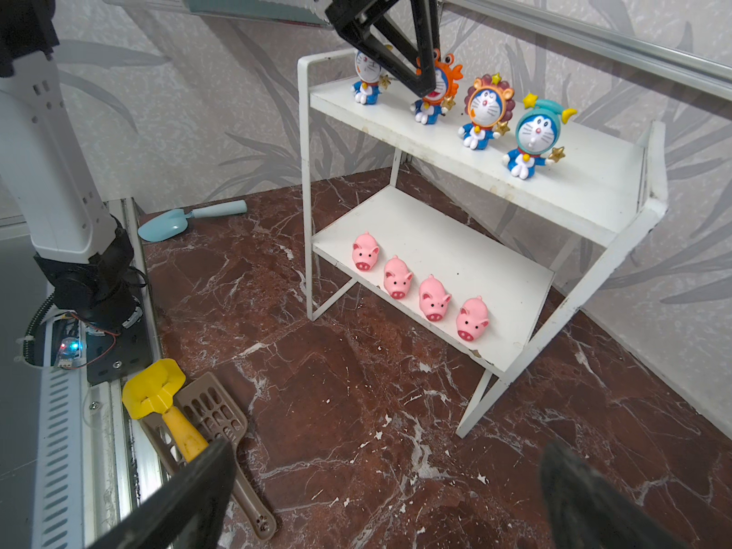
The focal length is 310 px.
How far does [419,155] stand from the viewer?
250mm

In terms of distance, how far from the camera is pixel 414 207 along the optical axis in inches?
19.46

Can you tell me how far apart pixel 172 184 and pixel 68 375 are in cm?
43.1

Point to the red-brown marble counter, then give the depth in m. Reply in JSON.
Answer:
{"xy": [383, 380], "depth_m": 0.470}

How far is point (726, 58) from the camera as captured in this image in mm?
389

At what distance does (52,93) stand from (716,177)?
0.81 meters

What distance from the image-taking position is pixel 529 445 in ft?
1.39

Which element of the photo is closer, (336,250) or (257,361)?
(336,250)

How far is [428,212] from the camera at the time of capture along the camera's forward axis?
490mm

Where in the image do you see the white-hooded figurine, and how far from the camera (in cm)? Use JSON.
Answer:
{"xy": [367, 71], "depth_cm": 26.9}

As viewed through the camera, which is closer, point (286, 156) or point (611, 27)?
point (611, 27)

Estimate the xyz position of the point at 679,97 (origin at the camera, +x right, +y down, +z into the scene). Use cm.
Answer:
(47.1, -24.9, 43.8)

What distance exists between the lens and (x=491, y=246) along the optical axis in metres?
0.45

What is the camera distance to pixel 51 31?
27.9 centimetres

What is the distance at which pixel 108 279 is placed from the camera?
0.40 m

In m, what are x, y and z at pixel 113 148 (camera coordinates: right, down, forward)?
(-0.490, -0.232, 0.632)

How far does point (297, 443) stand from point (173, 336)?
25.1 centimetres

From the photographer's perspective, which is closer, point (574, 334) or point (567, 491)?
point (567, 491)

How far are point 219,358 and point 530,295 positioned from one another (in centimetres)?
44.7
